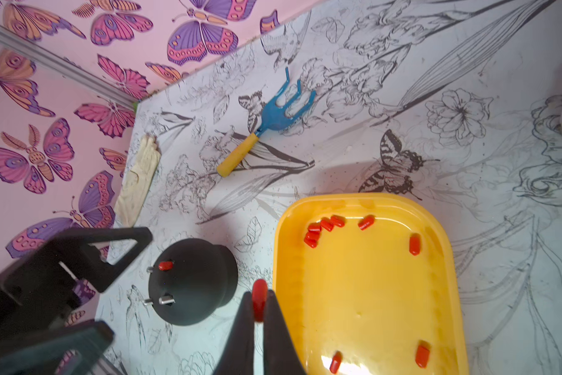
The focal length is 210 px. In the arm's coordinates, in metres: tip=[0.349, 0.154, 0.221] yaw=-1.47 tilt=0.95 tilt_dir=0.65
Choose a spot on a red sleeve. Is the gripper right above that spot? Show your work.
Red sleeve: pixel (166, 266)
Going straight down, the gripper lands at: (359, 274)
Offset right in the image ≈ -0.220 m
Offset up in the image ≈ 0.004 m
Image right, in the arm's axes = (cos(yaw), sin(yaw)) = (cos(-1.47), sin(-1.47)) = (0.101, -0.995)
Image up, in the arm's axes = (-sin(yaw), cos(yaw)) = (0.995, 0.101)
Move = offset right · image right + offset up · image up = -0.220 · (0.101, -0.995) + 0.004 · (0.995, 0.101) = (-0.018, 0.219) m
Target = tip + move = (0.349, 0.154) + (-0.018, 0.219) = (0.331, 0.373) m
Distance to move = √((-0.018)² + 0.219²) = 0.220 m
Lined up (within 0.02 m)? 0.220 ≥ 0.02, so no
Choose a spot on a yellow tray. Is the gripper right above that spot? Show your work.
Yellow tray: pixel (368, 292)
Going straight down, the gripper lands at: (359, 274)
Offset right in the image ≈ 0.007 m
Offset up in the image ≈ -0.019 m
Image right, in the arm's axes = (cos(yaw), sin(yaw)) = (cos(-1.47), sin(-1.47)) = (0.101, -0.995)
Image up, in the arm's axes = (-sin(yaw), cos(yaw)) = (0.995, 0.101)
Move = offset right · image right + offset up · image up = 0.007 · (0.101, -0.995) + (-0.019) · (0.995, 0.101) = (-0.018, -0.009) m
Target = tip + move = (0.349, 0.154) + (-0.018, -0.009) = (0.331, 0.145) m
Distance to move = √((-0.018)² + (-0.009)²) = 0.02012 m
Lined up (within 0.02 m)? 0.02012 ≥ 0.02, so no
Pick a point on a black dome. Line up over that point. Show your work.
Black dome: pixel (190, 282)
Going straight down, the gripper lands at: (359, 274)
Offset right in the image ≈ -0.195 m
Offset up in the image ≈ -0.016 m
Image right, in the arm's axes = (cos(yaw), sin(yaw)) = (cos(-1.47), sin(-1.47)) = (0.101, -0.995)
Image up, in the arm's axes = (-sin(yaw), cos(yaw)) = (0.995, 0.101)
Move = offset right · image right + offset up · image up = -0.195 · (0.101, -0.995) + (-0.016) · (0.995, 0.101) = (-0.036, 0.192) m
Target = tip + move = (0.349, 0.154) + (-0.036, 0.192) = (0.313, 0.346) m
Distance to move = √((-0.036)² + 0.192²) = 0.195 m
Lined up to begin with (within 0.02 m)? 0.195 ≥ 0.02, so no
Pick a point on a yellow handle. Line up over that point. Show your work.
Yellow handle: pixel (238, 155)
Going straight down, the gripper lands at: (359, 274)
Offset right in the image ≈ -0.180 m
Offset up in the image ≈ 0.184 m
Image right, in the arm's axes = (cos(yaw), sin(yaw)) = (cos(-1.47), sin(-1.47)) = (0.101, -0.995)
Image up, in the arm's axes = (-sin(yaw), cos(yaw)) = (0.995, 0.101)
Move = offset right · image right + offset up · image up = -0.180 · (0.101, -0.995) + 0.184 · (0.995, 0.101) = (0.165, 0.198) m
Target = tip + move = (0.349, 0.154) + (0.165, 0.198) = (0.514, 0.352) m
Distance to move = √(0.165² + 0.198²) = 0.258 m
Lined up to begin with (within 0.02 m)? 0.258 ≥ 0.02, so no
